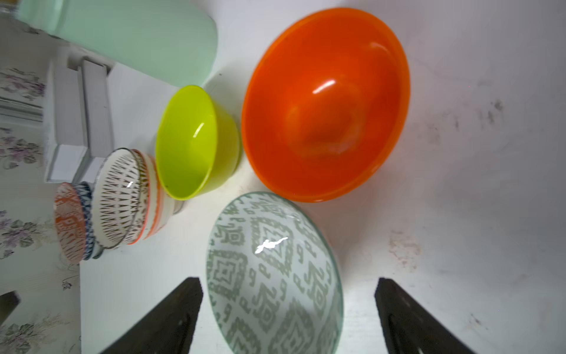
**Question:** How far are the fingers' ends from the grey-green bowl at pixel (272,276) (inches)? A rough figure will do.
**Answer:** 4 in

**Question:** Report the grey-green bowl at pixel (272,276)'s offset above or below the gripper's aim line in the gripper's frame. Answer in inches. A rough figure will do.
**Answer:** down: 3 in

